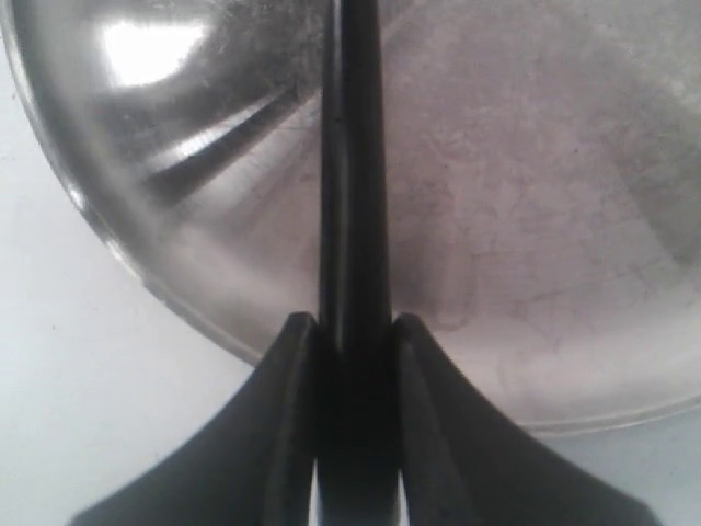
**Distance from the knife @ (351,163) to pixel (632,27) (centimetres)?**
8.7

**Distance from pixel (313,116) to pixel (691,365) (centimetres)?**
11.7

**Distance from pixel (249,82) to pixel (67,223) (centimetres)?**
6.6

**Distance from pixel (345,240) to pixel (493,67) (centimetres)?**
6.7

